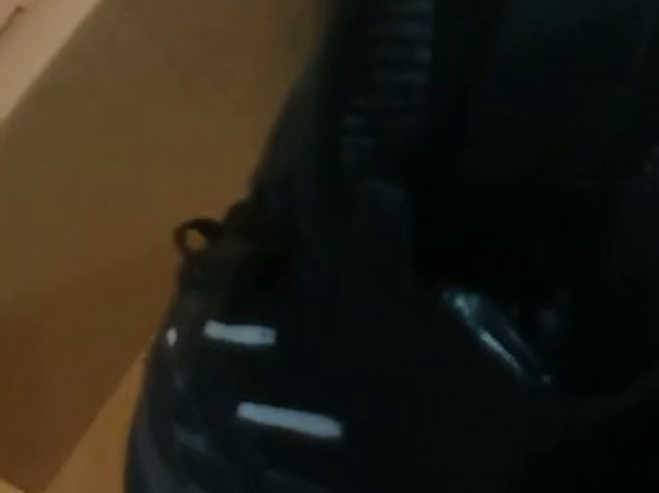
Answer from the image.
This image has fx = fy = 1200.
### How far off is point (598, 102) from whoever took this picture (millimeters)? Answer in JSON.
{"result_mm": 154}

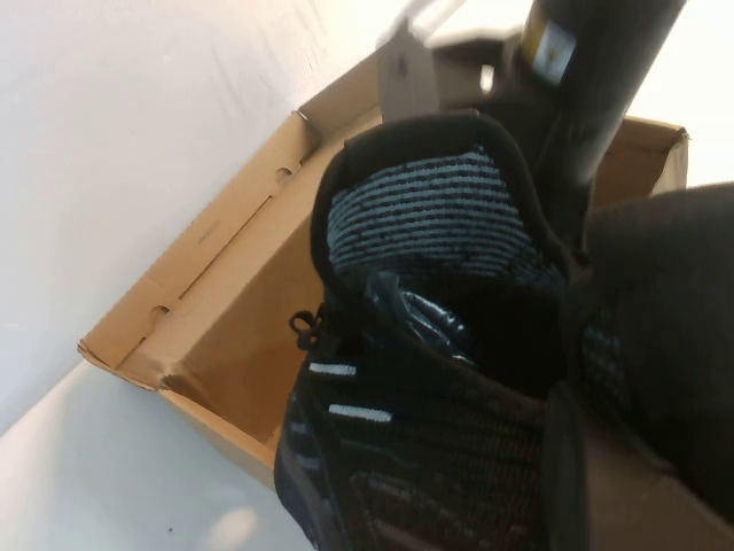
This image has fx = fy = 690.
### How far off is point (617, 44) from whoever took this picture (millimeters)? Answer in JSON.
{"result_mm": 266}

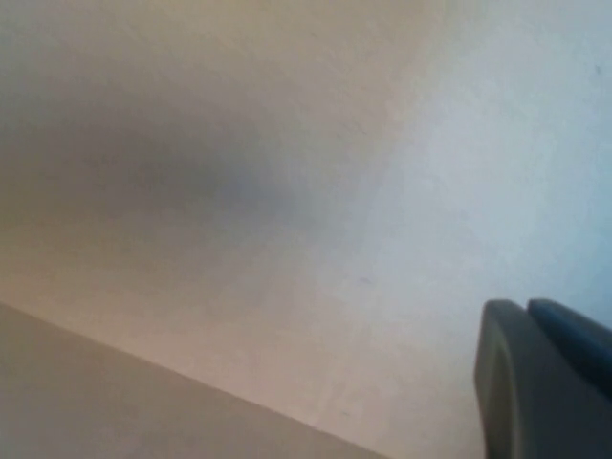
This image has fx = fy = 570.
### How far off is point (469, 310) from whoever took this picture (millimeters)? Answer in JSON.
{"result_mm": 185}

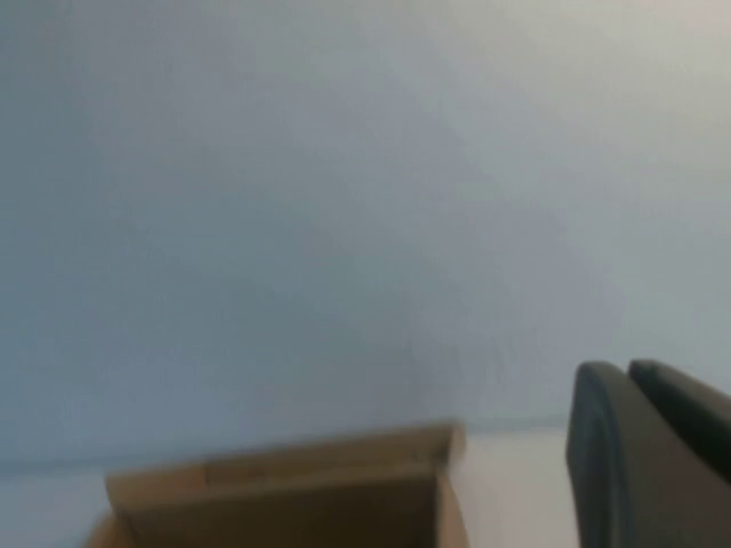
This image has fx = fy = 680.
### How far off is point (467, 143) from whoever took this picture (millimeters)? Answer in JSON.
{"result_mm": 693}

